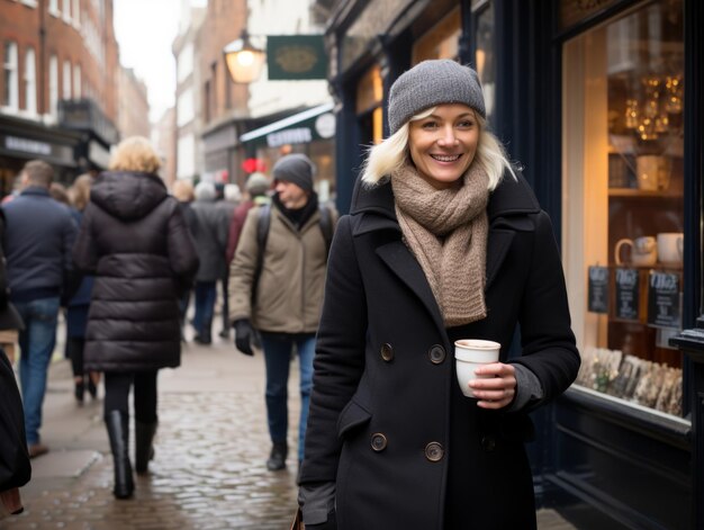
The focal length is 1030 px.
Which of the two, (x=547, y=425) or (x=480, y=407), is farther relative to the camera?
(x=547, y=425)

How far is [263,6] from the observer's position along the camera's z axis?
29734 mm

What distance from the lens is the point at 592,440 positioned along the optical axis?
5059mm

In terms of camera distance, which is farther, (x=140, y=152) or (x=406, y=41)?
(x=406, y=41)

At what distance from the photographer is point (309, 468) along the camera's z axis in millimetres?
2703

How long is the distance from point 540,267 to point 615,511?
8.11 feet

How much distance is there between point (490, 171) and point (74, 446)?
18.0 ft

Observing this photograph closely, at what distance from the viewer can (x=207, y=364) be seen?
1165cm

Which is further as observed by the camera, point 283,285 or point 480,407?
point 283,285

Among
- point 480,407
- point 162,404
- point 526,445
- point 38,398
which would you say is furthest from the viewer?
point 162,404

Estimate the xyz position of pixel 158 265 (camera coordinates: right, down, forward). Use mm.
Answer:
(-1171, 0, 6188)

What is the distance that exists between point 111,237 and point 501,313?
4.01 m

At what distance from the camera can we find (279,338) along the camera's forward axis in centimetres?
639

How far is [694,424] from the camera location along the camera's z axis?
2975 millimetres

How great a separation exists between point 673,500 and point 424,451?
208 cm

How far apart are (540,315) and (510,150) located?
3.15 metres

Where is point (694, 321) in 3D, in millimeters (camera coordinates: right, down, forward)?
(1393, 229, 4172)

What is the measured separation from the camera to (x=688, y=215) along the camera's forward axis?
4172 mm

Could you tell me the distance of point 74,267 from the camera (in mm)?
6297

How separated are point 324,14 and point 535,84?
352 inches

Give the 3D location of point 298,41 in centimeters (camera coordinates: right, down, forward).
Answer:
(-66, -278, 1272)

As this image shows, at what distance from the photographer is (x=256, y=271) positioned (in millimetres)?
6445

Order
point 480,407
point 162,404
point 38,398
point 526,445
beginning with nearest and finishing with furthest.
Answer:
point 480,407 < point 526,445 < point 38,398 < point 162,404
